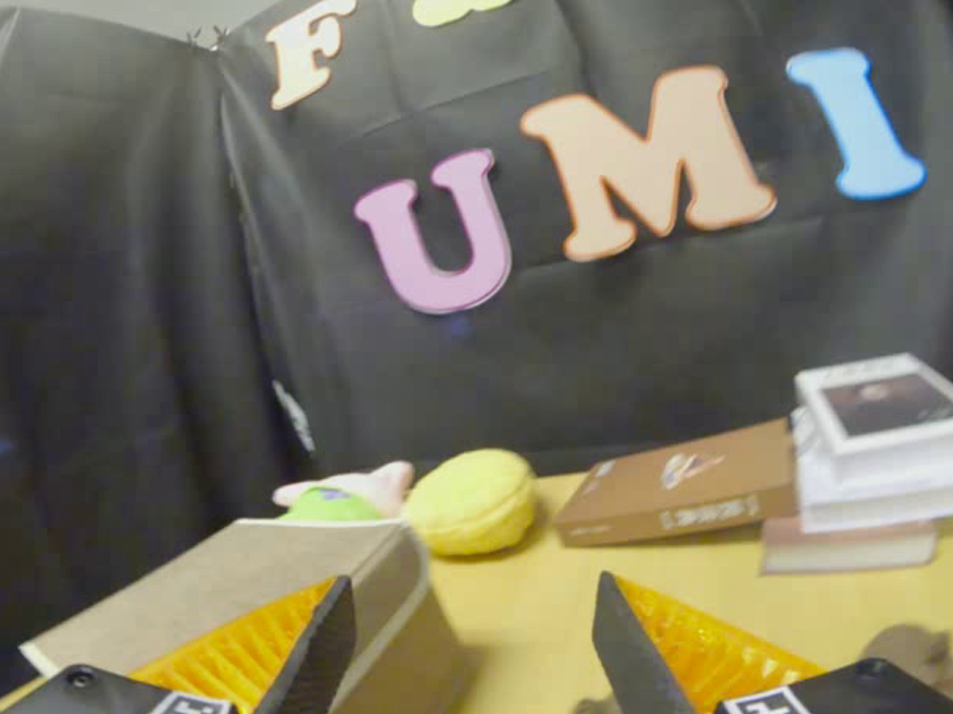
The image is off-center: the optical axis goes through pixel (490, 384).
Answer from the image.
Operator: Please state where the yellow ball is relative to the camera as three numbers (x, y, z) in inches, using axes x right, y up, z backward.
Robot: (-0.7, -5.6, -22.3)
